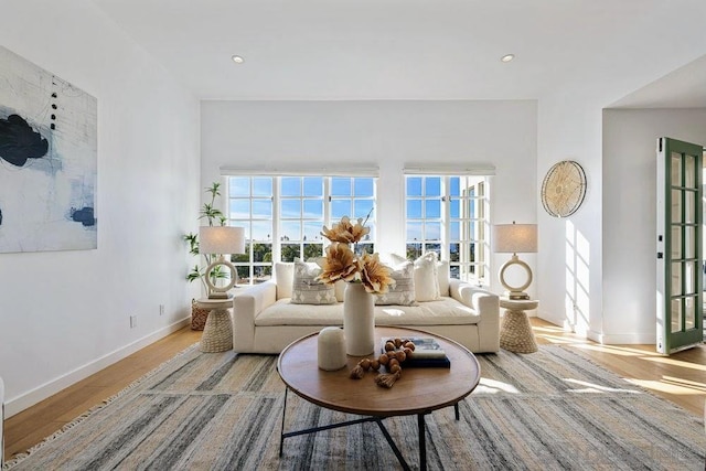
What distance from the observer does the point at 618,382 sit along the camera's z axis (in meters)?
2.44

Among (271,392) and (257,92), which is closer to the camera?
(271,392)

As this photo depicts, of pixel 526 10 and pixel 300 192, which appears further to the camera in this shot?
pixel 300 192

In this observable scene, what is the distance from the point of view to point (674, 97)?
3074mm

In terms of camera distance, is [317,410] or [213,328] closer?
[317,410]

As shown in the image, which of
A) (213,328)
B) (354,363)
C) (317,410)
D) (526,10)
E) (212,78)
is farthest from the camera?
(212,78)

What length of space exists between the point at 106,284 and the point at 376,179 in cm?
307

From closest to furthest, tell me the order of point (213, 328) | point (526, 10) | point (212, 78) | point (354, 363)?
point (354, 363)
point (526, 10)
point (213, 328)
point (212, 78)

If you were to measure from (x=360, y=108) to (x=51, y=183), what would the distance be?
325 centimetres

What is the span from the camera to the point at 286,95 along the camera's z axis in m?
4.16

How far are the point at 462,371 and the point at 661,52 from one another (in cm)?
311

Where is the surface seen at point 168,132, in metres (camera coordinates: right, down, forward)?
(-2.06, -1.15, 3.68)

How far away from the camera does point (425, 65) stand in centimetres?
345

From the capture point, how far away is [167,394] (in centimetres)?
226

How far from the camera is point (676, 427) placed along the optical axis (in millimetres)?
1872

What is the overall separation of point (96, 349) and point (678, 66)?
201 inches

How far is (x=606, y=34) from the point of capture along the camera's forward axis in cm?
298

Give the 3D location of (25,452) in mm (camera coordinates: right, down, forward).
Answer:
(-1636, 1087, 1648)

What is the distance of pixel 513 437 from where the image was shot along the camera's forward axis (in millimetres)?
1782

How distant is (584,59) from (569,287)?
2.45 metres

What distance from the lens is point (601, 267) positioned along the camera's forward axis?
10.9ft

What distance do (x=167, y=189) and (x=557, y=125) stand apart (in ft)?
15.1

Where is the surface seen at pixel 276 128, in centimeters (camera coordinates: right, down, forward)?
(-101, -140, 432)
